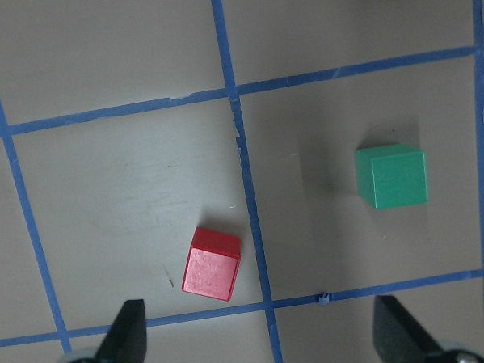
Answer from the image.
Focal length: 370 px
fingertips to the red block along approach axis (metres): 0.195
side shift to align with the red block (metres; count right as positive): -0.027
